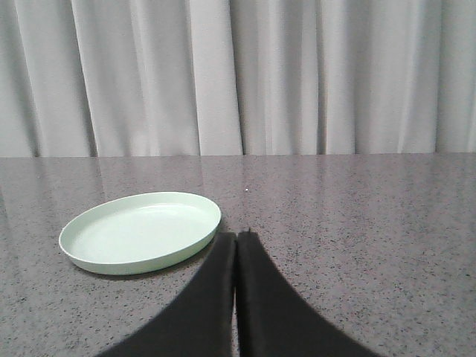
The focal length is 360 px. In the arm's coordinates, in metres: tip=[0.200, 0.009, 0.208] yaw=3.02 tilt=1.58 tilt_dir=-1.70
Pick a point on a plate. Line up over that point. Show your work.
Plate: at (140, 231)
Where the gripper would land: (240, 338)
Error right in the image ≈ -0.121 m
Error up in the image ≈ 0.299 m
Image right, in the arm's axes = (cos(yaw), sin(yaw)) = (cos(3.02), sin(3.02)) = (-0.993, 0.121)
Image up, in the arm's axes = (-sin(yaw), cos(yaw)) = (-0.121, -0.993)
Move = error right · image right + error up · image up = -0.121 · (-0.993, 0.121) + 0.299 · (-0.121, -0.993) = (0.084, -0.312) m
New position = tip + move = (0.200, 0.009) + (0.084, -0.312) = (0.284, -0.303) m
Length of the move = √(0.084² + (-0.312)²) = 0.323 m
Already lined up (within 0.02 m)? 0.323 ≥ 0.02, so no
